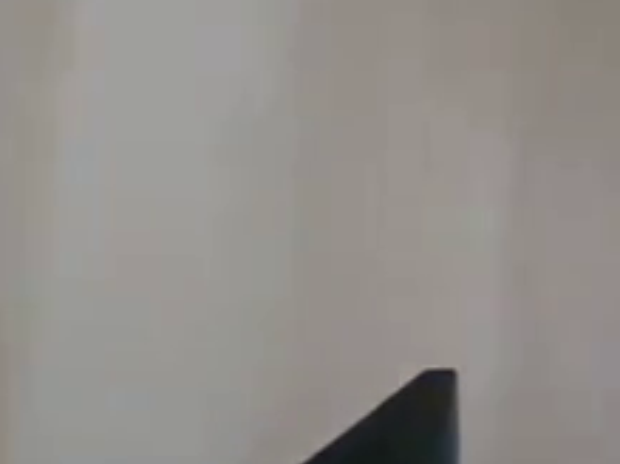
Q: Depth estimate for point (372, 428), please.
A: roughly 3.5in
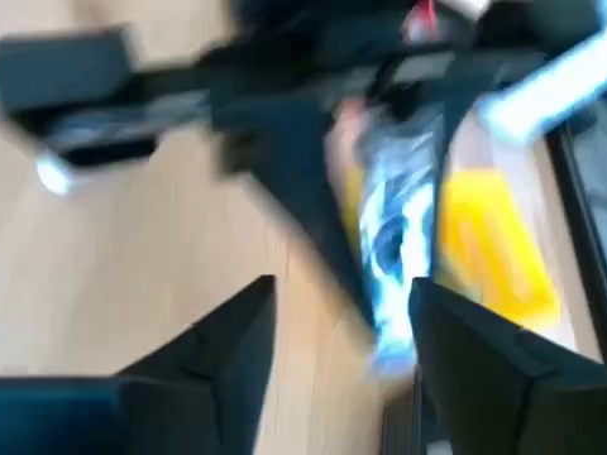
Q: Depth estimate for point (381, 382), please.
A: roughly 10.7in
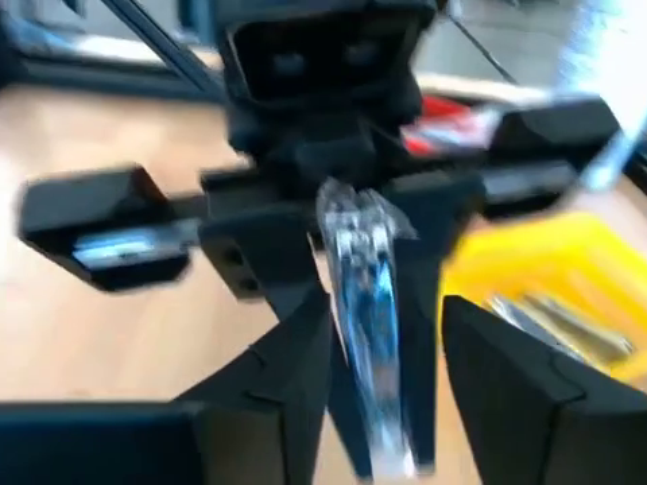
Q: Depth estimate for point (589, 50), please.
A: roughly 15.5in
